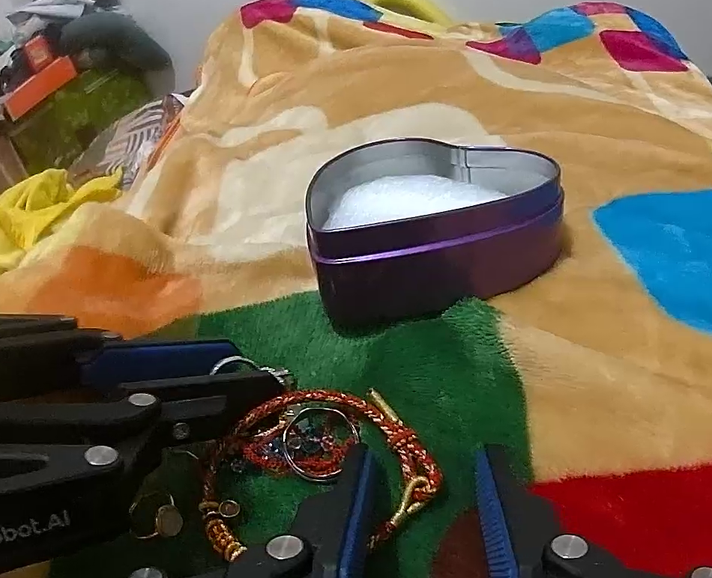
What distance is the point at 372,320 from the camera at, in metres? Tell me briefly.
The estimated depth of the point at 372,320 from the camera is 0.16 m.
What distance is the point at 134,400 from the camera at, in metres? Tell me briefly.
The estimated depth of the point at 134,400 from the camera is 0.11 m.
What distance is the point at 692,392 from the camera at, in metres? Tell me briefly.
The estimated depth of the point at 692,392 from the camera is 0.10 m.
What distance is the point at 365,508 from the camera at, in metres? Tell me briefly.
The estimated depth of the point at 365,508 from the camera is 0.09 m.
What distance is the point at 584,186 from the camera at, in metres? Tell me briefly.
The estimated depth of the point at 584,186 from the camera is 0.20 m.
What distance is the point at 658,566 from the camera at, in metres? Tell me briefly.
The estimated depth of the point at 658,566 from the camera is 0.07 m.
